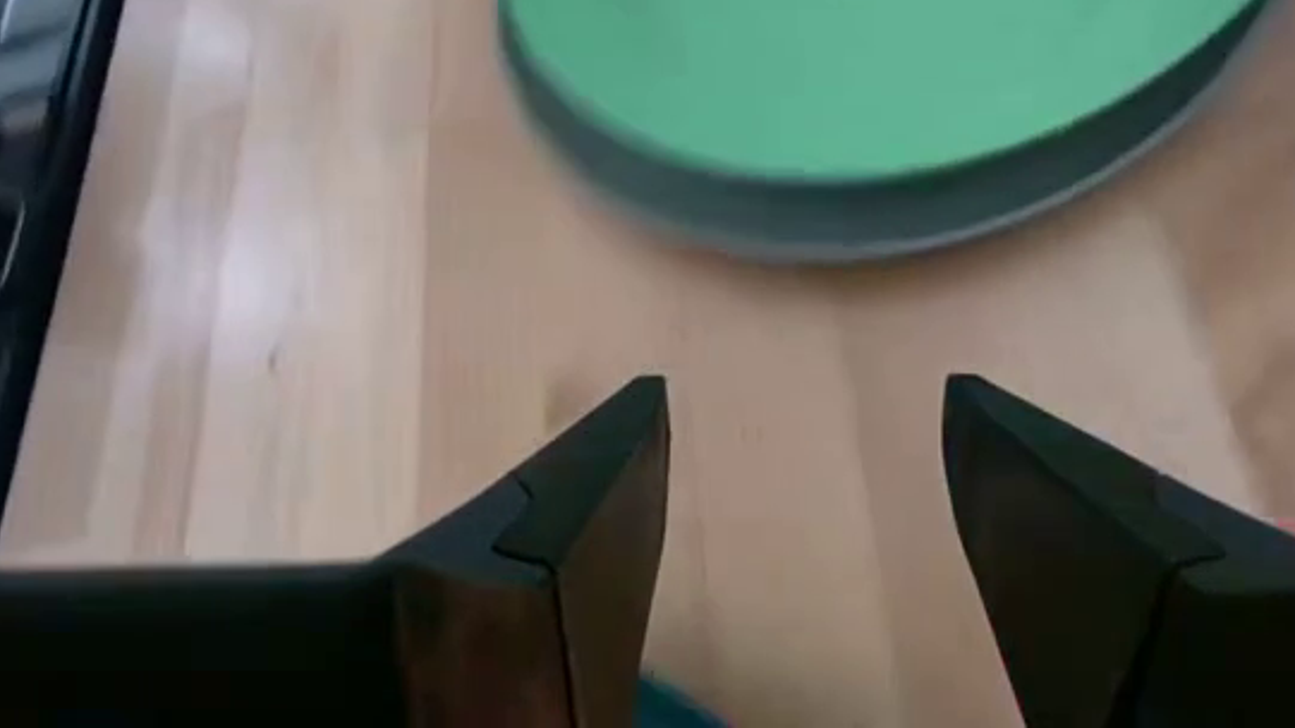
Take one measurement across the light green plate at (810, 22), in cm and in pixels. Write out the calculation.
Physical span ≈ 20.8 cm
Edges: (518, 23), (1221, 23)
Apparent span = 1221 − 518 = 703 px
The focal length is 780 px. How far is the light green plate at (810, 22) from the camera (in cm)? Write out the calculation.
Distance from the camera = focal length × physical span ÷ apparent span = 780 × 20.8 ÷ 703 = 23.1 cm
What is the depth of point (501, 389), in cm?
25.2
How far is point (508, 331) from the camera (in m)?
0.26
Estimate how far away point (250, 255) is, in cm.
30.8
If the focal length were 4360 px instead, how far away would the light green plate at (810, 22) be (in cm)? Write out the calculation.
Distance from the camera = focal length × physical span ÷ apparent span = 4360 × 20.8 ÷ 703 = 129.0 cm
